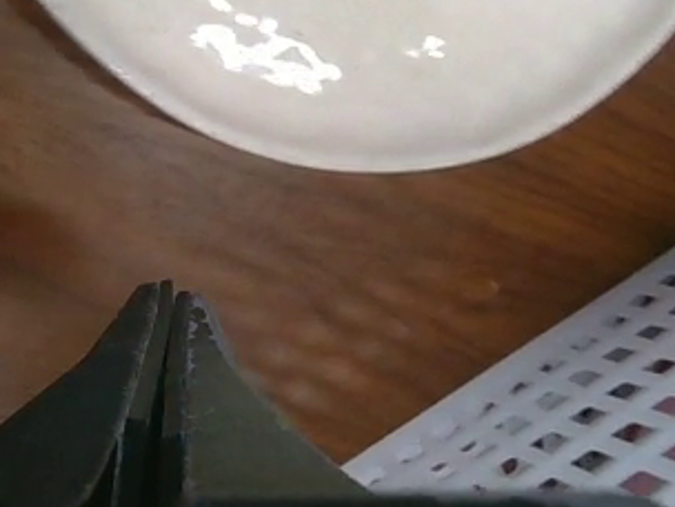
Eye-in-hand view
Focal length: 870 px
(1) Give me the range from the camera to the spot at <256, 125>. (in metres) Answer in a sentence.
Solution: The distance between the lens and the spot at <256, 125> is 0.181 m.
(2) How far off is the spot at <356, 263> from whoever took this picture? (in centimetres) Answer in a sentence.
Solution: The distance between the lens and the spot at <356, 263> is 21.6 cm.
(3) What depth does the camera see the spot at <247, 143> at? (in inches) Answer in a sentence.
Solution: The spot at <247, 143> appears at a camera distance of 7.1 in.
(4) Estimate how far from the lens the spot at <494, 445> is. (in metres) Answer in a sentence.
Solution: The spot at <494, 445> sits 0.219 m from the camera.
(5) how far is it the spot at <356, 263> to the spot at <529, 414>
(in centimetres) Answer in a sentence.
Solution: Going straight from the spot at <356, 263> to the spot at <529, 414> covers 5.6 cm.
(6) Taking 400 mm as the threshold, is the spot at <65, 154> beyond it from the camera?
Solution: no
